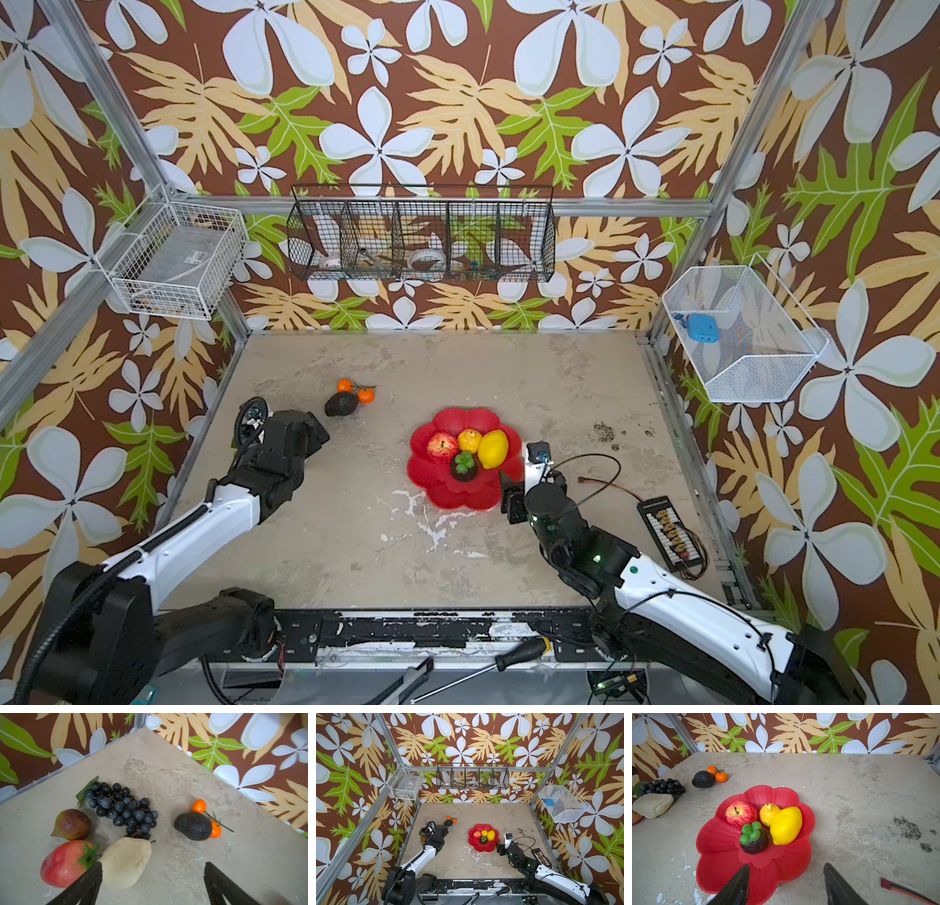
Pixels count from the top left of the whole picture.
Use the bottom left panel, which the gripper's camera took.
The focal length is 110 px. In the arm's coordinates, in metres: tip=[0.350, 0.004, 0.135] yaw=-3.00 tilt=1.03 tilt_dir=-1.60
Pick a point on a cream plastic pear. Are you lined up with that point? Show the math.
Cream plastic pear: at (124, 862)
Where the gripper would land if it went straight down: (138, 873)
Error right in the image ≈ -0.022 m
Error up in the image ≈ 0.011 m
Image right, in the arm's axes = (cos(yaw), sin(yaw)) = (cos(-3.00), sin(-3.00)) = (-0.990, -0.141)
Image up, in the arm's axes = (-sin(yaw), cos(yaw)) = (0.141, -0.990)
Move = error right × image right + error up × image up = -0.022 × (-0.990, -0.141) + 0.011 × (0.141, -0.990) = (0.023, -0.008) m
Goal = tip + move = (0.350, 0.004) + (0.023, -0.008) = (0.373, -0.004) m
Length of the move = √(0.023² + (-0.008)²) = 0.024 m
Lined up (within 0.02 m)? 0.024 ≥ 0.02, so no
